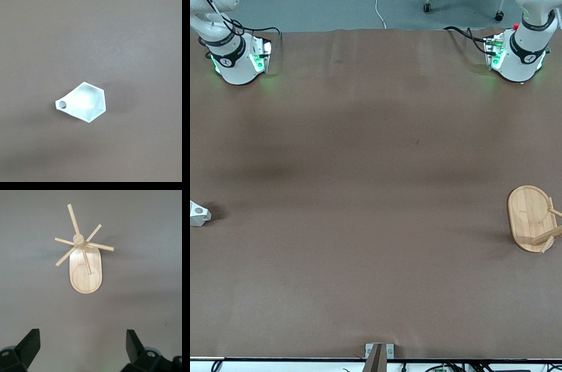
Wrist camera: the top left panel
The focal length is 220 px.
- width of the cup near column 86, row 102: 9.8 centimeters
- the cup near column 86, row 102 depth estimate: 53.7 centimeters
